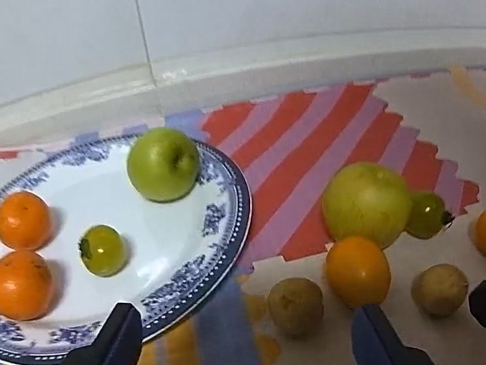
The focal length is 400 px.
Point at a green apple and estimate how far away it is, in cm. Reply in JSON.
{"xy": [161, 159], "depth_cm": 25.3}
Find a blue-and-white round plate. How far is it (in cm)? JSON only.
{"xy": [183, 245], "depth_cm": 24.0}
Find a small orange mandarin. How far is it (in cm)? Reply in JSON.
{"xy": [357, 274], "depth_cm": 18.2}
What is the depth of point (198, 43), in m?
0.343
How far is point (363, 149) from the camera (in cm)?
30.8
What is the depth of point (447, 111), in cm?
34.7
